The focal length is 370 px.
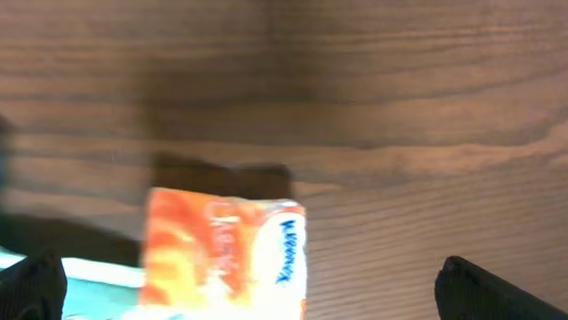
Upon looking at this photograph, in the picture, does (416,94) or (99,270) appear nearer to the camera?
(99,270)

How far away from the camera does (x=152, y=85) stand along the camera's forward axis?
0.181 meters

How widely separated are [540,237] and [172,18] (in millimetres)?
242

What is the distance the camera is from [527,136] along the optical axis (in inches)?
8.98

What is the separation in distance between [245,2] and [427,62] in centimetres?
11.0

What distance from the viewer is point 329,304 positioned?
194mm

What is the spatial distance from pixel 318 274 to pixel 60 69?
16.7 centimetres

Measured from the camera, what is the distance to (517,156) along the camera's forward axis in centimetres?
22.5

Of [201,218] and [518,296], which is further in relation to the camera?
[201,218]

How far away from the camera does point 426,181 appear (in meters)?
0.211

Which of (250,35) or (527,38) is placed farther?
(527,38)

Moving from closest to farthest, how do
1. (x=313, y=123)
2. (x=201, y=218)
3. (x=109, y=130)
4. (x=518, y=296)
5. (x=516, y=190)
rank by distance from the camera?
(x=518, y=296)
(x=201, y=218)
(x=109, y=130)
(x=313, y=123)
(x=516, y=190)

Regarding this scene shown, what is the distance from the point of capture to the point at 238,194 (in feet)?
0.615

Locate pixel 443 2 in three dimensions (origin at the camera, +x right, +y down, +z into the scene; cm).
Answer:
(9.5, -9.4, 22.2)

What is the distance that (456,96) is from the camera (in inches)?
8.64

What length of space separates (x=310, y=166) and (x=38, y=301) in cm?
13.9

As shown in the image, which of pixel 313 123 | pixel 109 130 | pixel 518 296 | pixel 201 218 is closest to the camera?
pixel 518 296

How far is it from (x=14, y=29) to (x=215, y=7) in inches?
3.97

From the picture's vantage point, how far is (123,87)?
178 mm

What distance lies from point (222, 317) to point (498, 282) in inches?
4.27

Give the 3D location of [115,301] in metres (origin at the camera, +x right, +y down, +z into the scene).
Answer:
(-0.075, 0.063, 0.158)

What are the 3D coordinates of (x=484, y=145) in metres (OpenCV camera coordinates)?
(0.116, -0.008, 0.221)

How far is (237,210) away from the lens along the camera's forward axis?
15.9cm
